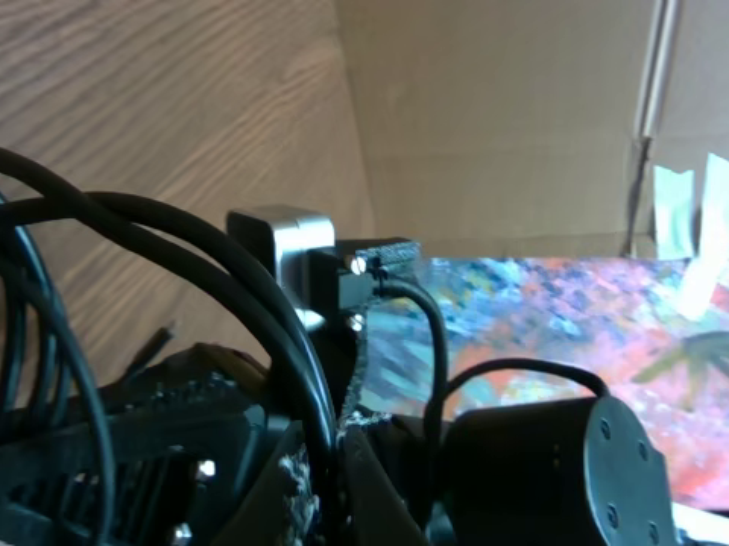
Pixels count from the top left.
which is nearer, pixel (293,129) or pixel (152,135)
Pixel (152,135)
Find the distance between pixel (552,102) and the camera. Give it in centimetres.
76.1 cm
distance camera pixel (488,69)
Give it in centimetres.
75.1 cm
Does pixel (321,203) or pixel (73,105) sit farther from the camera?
Pixel (321,203)
